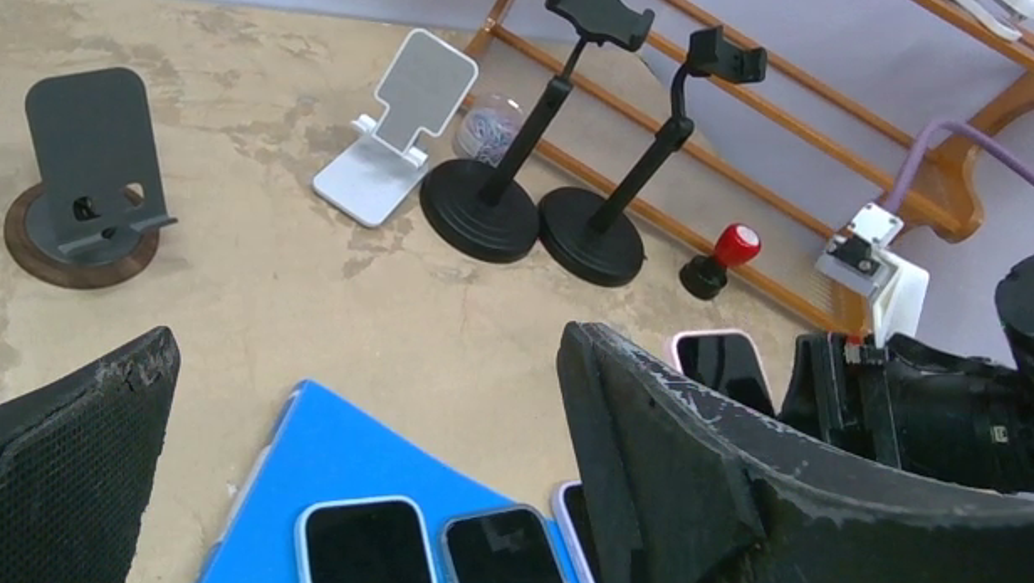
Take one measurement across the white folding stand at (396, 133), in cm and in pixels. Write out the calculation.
True size ≈ 15.6 cm
Opposite edges: (346, 212), (453, 47)
Apparent size = √((453 - 346)² + (212 - 47)²) = 197 px
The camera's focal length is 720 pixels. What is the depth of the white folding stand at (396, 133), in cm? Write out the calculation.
Depth = focal length · true size / apparent size = 720 · 15.6 / 197 = 57.0 cm
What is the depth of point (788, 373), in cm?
67.2
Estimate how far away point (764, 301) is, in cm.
73.4
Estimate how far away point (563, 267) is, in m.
0.65
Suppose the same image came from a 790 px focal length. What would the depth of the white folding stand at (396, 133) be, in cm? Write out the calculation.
Depth = focal length · true size / apparent size = 790 · 15.6 / 197 = 62.6 cm
